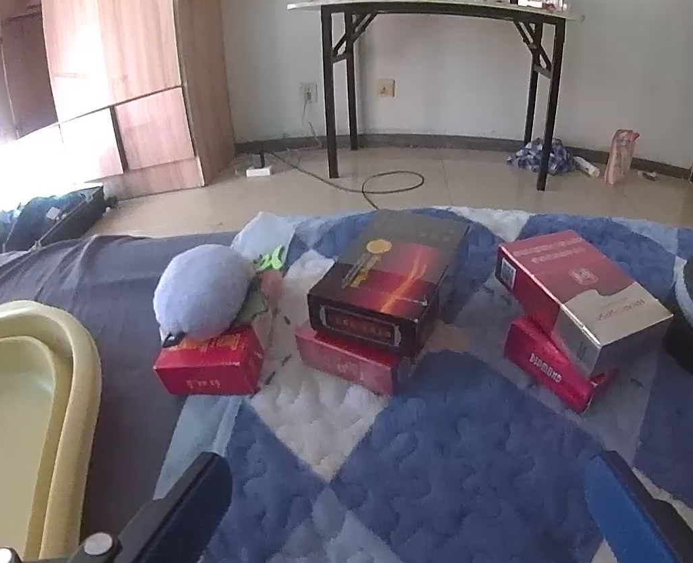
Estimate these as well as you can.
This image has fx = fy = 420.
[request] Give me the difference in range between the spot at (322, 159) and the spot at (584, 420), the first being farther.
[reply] 157.2 centimetres
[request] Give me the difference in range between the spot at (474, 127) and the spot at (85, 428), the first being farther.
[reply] 159.1 centimetres
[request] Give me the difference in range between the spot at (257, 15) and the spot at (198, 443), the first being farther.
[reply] 132.7 centimetres
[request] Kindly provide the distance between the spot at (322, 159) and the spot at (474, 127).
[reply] 69.4 centimetres
